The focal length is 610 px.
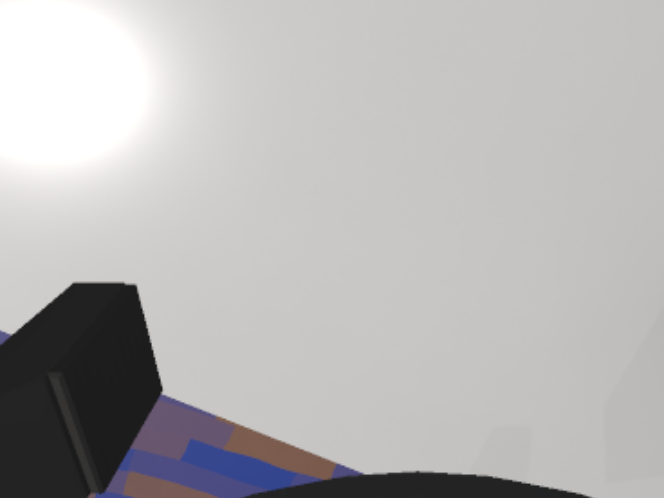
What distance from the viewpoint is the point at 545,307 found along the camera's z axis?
5.94 inches

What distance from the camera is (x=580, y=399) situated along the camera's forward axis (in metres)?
0.16

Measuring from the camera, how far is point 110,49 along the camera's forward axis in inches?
5.38

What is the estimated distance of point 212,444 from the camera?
0.18 meters

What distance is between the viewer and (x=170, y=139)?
143 millimetres

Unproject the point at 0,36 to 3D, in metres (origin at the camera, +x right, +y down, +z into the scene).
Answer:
(-0.067, -0.043, 0.138)

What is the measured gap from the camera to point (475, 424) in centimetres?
16.9

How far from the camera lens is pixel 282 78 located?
13.5 centimetres

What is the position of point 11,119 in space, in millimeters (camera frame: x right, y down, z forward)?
(-68, -28, 146)

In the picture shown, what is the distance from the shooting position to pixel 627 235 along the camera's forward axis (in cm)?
14.0

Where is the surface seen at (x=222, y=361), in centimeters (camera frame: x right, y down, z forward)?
(-2.8, 3.1, 16.8)

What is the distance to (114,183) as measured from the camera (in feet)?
0.49
